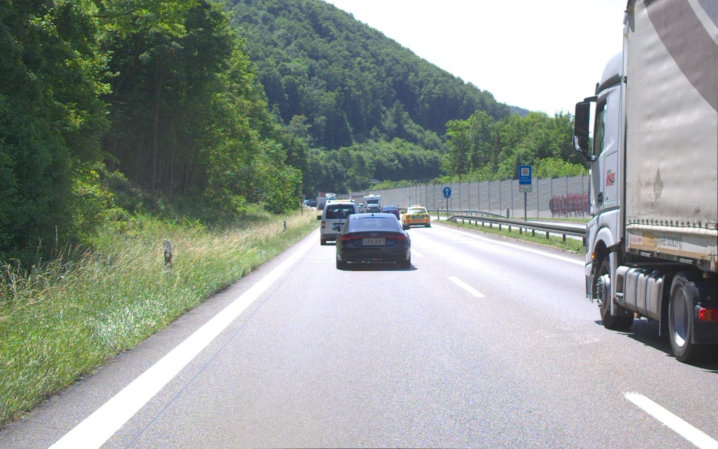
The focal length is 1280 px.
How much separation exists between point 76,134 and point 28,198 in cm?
853

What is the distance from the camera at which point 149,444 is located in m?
8.36

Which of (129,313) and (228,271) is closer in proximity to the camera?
(129,313)

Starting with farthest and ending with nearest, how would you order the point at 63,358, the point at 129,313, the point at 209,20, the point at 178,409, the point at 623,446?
the point at 209,20 > the point at 129,313 > the point at 63,358 > the point at 178,409 > the point at 623,446

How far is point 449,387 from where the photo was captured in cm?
1096

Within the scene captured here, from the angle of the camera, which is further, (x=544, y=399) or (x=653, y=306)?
(x=653, y=306)

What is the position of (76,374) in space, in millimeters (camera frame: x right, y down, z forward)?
(-2399, 1309, 10952)

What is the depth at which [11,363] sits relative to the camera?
9.29 metres

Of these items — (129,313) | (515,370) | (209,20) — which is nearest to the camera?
(515,370)

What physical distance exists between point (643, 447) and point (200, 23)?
67.9 metres

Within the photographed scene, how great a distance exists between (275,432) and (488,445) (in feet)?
4.81

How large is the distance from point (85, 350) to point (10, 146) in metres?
11.7

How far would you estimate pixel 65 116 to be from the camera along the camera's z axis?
98.4 feet

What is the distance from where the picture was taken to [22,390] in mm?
9526

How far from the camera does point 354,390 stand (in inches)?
426

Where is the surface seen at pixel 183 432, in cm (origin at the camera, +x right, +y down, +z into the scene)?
(-119, 144, 878)

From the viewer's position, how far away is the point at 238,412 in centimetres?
965

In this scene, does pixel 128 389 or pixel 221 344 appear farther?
pixel 221 344

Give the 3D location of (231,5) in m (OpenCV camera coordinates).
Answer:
(-7.47, -12.65, 76.29)

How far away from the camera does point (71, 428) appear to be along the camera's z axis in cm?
893

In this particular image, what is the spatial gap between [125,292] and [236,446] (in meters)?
8.88

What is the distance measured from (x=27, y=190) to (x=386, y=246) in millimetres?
11302

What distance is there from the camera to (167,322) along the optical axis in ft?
53.4
